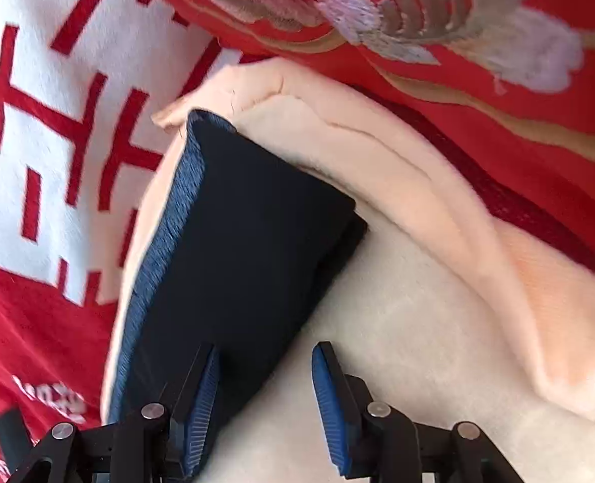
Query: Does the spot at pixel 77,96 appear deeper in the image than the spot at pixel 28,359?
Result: No.
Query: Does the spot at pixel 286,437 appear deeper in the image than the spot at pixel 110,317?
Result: No.
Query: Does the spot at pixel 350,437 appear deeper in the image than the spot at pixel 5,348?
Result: No.
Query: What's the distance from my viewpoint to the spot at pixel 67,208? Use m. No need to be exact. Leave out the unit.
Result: 0.22
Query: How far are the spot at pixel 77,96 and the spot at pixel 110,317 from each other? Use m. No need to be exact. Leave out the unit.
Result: 0.26
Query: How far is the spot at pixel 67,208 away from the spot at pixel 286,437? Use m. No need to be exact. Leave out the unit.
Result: 0.26
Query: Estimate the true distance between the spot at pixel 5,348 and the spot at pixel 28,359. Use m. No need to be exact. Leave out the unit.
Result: 0.04
